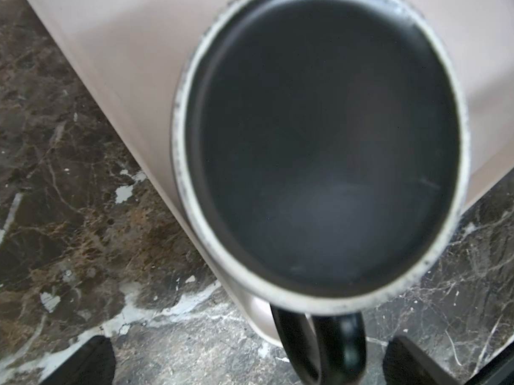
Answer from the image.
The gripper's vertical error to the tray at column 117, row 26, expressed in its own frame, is 94 millimetres up.
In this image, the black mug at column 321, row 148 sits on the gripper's right.
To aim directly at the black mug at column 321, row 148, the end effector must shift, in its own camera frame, up.
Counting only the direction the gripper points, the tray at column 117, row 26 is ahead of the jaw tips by 110 millimetres.
